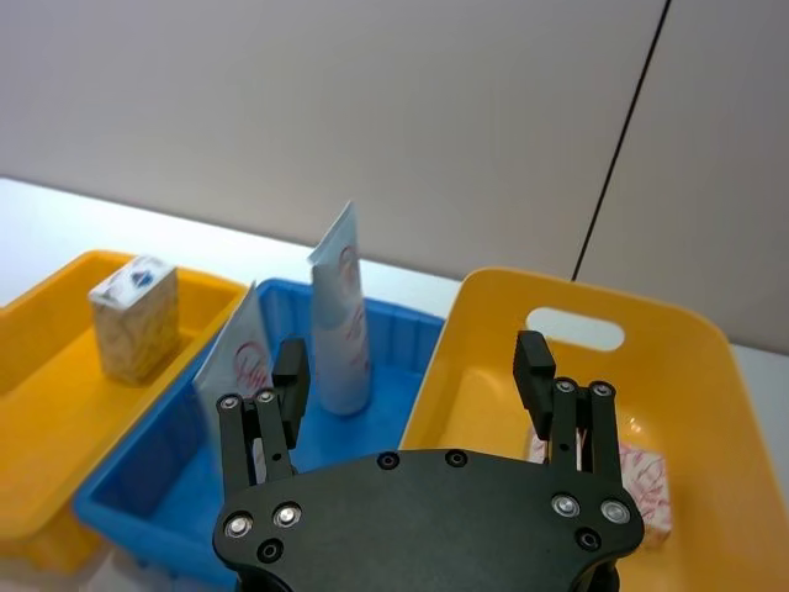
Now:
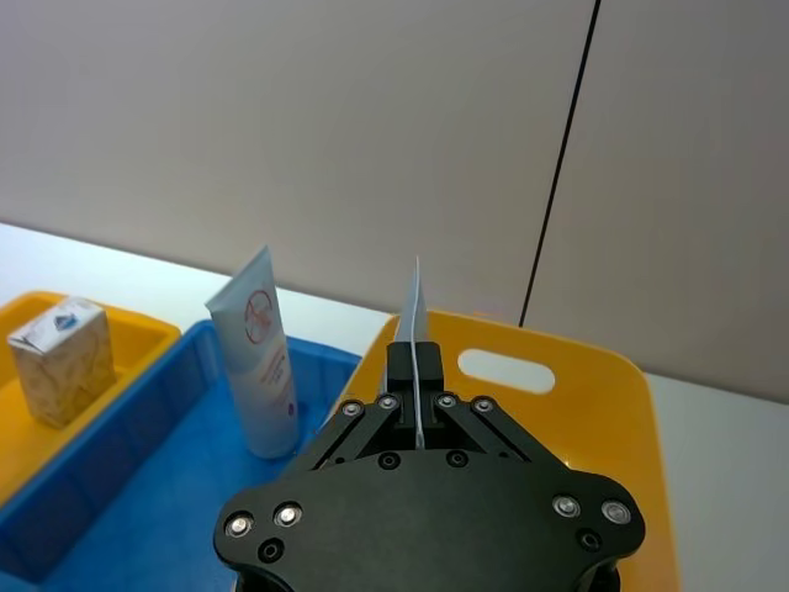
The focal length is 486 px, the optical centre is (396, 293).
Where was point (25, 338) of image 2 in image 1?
[107, 293]
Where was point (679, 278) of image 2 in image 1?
[737, 242]
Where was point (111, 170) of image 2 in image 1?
[154, 130]
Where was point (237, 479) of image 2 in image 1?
[311, 434]
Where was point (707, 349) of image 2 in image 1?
[757, 313]
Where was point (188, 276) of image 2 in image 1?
[231, 239]
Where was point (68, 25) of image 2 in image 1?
out of view
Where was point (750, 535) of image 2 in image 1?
out of view
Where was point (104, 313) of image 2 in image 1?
[175, 272]
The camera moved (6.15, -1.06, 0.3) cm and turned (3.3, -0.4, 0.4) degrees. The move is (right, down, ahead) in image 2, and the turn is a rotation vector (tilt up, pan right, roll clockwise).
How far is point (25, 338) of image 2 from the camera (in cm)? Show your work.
Same point in image 1: (107, 293)
Lens distortion: small
With the camera's turn undone = (107, 293) rotated by (-3.3, 0.4, -0.4) degrees = (111, 323)
Disparity in x = 111 − 25 = 86 px
Pixels from centre = 111 − 396 = -285 px
Depth = (focal length × move right − pixels from centre × move ahead) / disparity = (486 × 6.15 − (-285) × 0.3) / 86 = (2988.9 − (-85.5)) / 86 = 3074.4 / 86 = 35.7 cm
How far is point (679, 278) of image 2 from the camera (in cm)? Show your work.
Same point in image 1: (737, 242)
Lens distortion: small
With the camera's turn undone = (737, 242) rotated by (-3.3, 0.4, -0.4) degrees = (740, 268)
Disparity in x = 740 − 679 = 61 px
Pixels from centre = 740 − 396 = 344 px
Depth = (focal length × move right − pixels from centre × move ahead) / disparity = (486 × 6.15 − 344 × 0.3) / 61 = (2988.9 − 103.2) / 61 = 2885.7 / 61 = 47.3 cm
